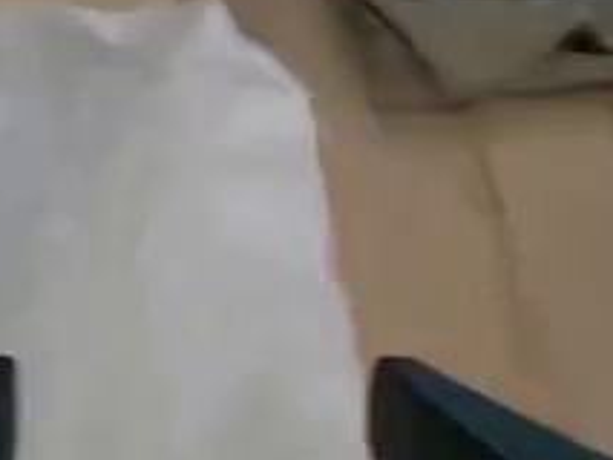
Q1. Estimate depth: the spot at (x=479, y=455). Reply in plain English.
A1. I'd estimate 3.3 inches.

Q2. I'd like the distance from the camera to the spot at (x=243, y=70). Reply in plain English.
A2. Estimated at 13.0 inches.

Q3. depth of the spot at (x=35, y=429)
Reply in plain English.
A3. I'd estimate 9.7 inches.

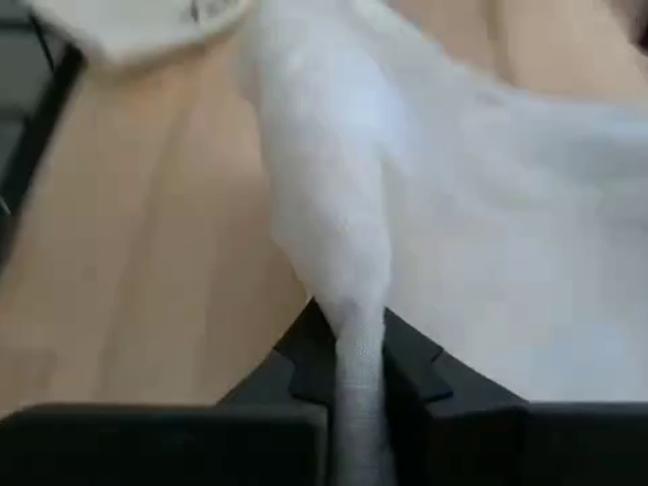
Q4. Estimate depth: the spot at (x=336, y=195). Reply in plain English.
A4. I'd estimate 4.5 inches.

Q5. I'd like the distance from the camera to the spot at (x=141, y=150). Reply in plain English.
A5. Estimated at 10.1 inches.

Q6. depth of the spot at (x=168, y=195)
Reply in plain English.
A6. I'd estimate 9.6 inches.

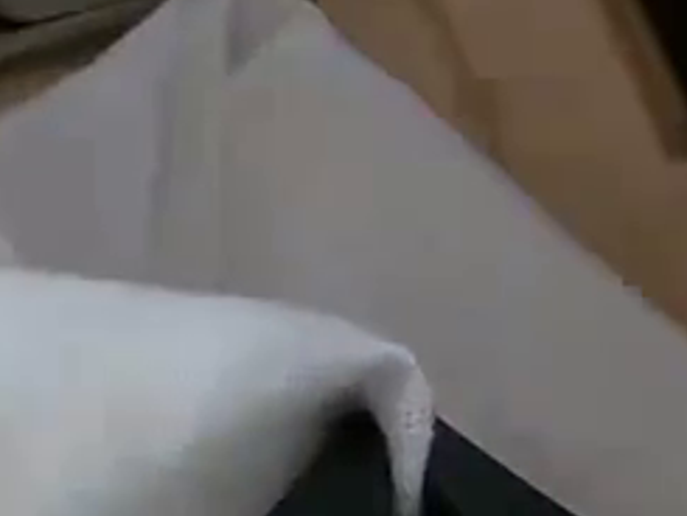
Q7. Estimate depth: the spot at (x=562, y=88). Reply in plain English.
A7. I'd estimate 11.7 inches.

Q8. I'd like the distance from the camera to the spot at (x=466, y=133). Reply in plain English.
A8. Estimated at 11.6 inches.

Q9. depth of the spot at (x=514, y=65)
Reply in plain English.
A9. I'd estimate 12.0 inches.

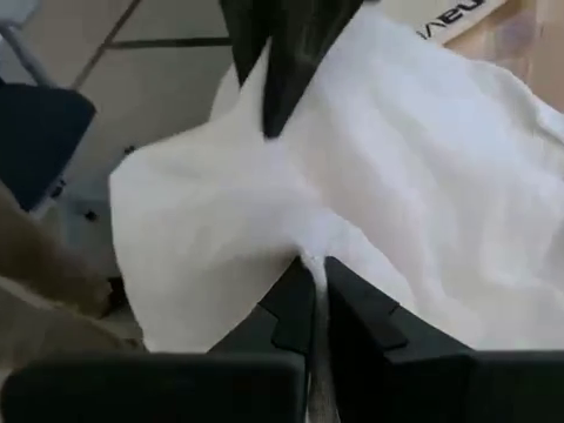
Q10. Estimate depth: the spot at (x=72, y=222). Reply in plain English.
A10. I'd estimate 59.8 inches.

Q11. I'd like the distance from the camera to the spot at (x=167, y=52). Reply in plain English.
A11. Estimated at 81.7 inches.

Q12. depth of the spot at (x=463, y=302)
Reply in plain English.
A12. I'd estimate 9.4 inches.

